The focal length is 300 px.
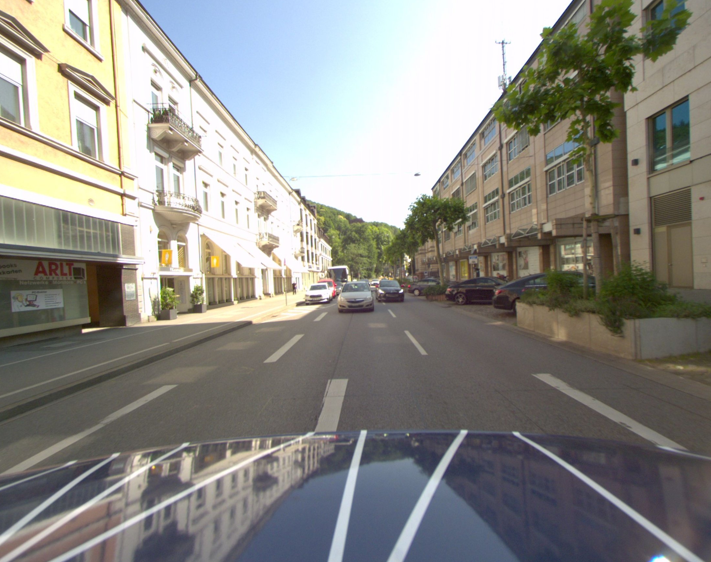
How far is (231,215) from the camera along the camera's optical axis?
2339 cm

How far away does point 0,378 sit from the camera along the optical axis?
242 inches

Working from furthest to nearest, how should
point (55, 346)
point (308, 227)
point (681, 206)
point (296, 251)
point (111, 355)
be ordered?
point (308, 227), point (296, 251), point (681, 206), point (55, 346), point (111, 355)

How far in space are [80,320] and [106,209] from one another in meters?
4.51

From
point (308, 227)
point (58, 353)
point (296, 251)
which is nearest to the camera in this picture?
point (58, 353)

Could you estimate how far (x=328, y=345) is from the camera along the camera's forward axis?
7646mm

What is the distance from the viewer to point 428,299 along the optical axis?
802 inches

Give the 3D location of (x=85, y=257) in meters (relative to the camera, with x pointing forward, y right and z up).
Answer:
(9.90, -8.72, 0.77)

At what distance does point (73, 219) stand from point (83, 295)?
8.64 feet

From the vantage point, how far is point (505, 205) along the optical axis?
26.4m

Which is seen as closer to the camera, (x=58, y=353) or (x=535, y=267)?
(x=58, y=353)

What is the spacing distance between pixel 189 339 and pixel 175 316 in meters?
6.19

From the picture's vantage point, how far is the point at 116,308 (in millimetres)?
12403

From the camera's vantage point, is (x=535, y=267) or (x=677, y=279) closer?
(x=677, y=279)

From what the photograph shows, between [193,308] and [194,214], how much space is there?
5.64m

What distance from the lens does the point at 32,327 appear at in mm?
9280

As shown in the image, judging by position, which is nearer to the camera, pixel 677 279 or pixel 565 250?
pixel 677 279

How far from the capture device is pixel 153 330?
39.5 feet

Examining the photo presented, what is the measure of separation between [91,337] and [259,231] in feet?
66.3

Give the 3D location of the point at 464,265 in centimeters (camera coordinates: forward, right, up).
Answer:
(4001, 1501, 209)

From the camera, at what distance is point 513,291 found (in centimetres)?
1013

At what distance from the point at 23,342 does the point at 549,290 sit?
49.3 feet

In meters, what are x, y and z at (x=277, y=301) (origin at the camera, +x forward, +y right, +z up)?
(26.65, -6.93, -1.78)
